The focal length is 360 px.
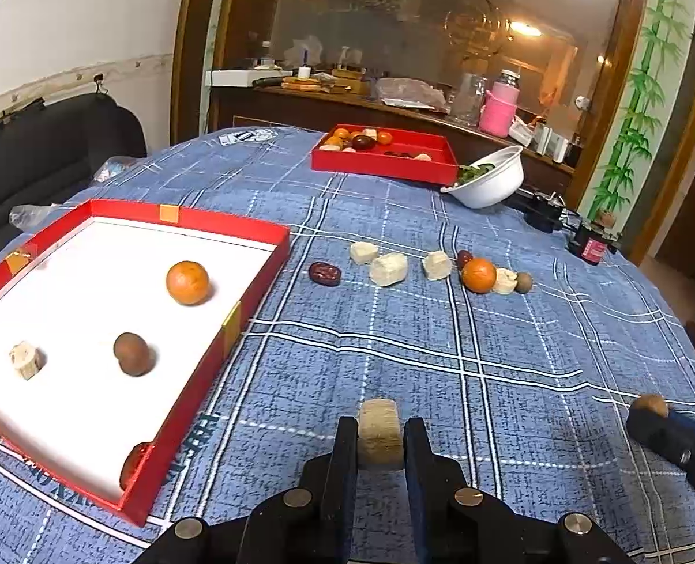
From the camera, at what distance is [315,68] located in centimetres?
105.5

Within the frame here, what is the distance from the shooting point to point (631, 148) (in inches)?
29.01

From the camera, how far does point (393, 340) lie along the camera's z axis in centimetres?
25.4

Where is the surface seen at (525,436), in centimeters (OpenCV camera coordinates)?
(11.6, 9.8, 19.4)

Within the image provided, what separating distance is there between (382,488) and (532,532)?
0.372ft

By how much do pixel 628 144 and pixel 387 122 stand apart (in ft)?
2.31

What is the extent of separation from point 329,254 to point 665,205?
3.031ft

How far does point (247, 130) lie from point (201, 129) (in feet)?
2.85

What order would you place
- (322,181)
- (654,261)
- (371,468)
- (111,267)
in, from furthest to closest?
(654,261)
(322,181)
(111,267)
(371,468)

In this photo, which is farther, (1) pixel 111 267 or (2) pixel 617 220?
(2) pixel 617 220

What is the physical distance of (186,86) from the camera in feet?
3.97

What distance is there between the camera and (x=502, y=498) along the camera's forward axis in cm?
15.6

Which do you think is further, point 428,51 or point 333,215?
point 428,51

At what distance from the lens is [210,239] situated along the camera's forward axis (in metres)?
0.33

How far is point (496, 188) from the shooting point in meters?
0.47

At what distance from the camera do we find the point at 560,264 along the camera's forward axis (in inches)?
15.87

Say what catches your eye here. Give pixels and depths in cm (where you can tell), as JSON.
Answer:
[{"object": "brown ball", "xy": [133, 354], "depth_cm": 17.9}, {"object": "black sofa", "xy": [25, 172]}, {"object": "dark red fruit", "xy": [136, 463]}, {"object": "tipped white bowl", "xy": [489, 184], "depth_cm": 46.2}, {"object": "orange", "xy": [479, 274], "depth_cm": 31.7}, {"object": "red date", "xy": [325, 273], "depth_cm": 29.3}]

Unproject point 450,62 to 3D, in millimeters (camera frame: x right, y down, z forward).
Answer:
(292, -686, 904)
